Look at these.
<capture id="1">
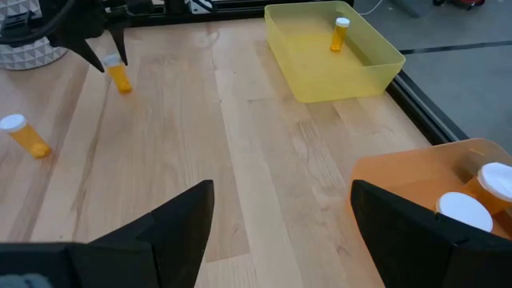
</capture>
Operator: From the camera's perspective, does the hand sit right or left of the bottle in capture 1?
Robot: right
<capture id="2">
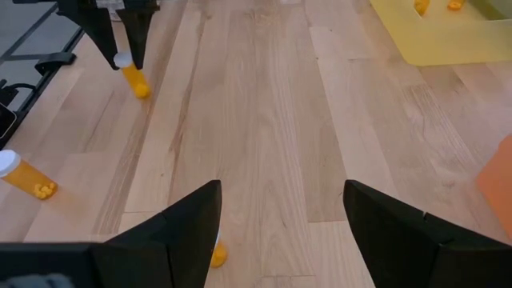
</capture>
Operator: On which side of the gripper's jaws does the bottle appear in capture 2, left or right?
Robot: left
